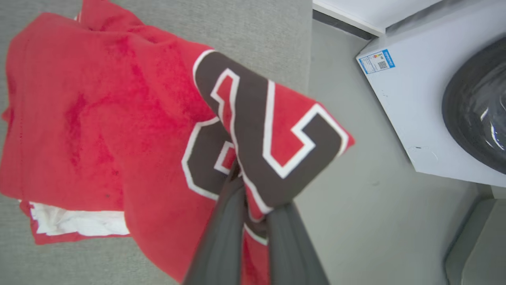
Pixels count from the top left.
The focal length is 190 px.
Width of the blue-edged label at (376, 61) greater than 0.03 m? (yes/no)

yes

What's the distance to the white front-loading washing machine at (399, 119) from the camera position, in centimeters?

It's roughly 79.8 cm from the lens.

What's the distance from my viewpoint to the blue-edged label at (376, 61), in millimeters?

About 708 mm.

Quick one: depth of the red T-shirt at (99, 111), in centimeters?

The depth is 13.2 cm.

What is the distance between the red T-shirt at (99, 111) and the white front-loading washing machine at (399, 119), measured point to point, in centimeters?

Around 98.9 cm, point to point.

